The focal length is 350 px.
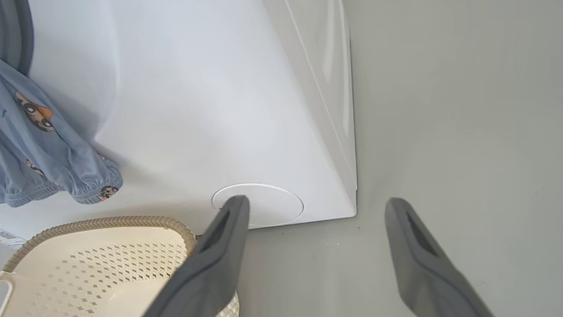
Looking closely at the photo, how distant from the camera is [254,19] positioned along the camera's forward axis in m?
0.210

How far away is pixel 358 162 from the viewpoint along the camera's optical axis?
46.9 centimetres

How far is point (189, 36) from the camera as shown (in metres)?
0.224

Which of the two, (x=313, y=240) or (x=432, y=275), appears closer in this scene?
(x=432, y=275)

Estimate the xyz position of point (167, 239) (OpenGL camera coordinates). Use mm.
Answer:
(-127, -91, -396)

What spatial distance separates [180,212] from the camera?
0.441m

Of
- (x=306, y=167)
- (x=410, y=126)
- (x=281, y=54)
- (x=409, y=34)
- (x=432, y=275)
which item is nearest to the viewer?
(x=432, y=275)

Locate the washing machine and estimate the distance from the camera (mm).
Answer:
[173, 74], 251 mm

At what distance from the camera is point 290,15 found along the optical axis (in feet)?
0.801

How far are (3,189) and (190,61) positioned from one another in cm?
23.0

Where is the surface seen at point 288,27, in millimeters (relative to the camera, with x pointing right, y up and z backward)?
(6, 93, -239)

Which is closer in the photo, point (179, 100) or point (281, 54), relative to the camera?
point (281, 54)

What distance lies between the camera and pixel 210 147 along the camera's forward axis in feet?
1.053

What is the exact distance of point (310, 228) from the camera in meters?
0.446

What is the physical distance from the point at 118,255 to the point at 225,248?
446 millimetres

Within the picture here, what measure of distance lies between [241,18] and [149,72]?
0.276 ft

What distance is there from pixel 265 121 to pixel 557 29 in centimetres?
47.8

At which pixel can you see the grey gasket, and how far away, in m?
(8, 3), 0.235 m

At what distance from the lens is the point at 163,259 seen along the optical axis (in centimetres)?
45.1
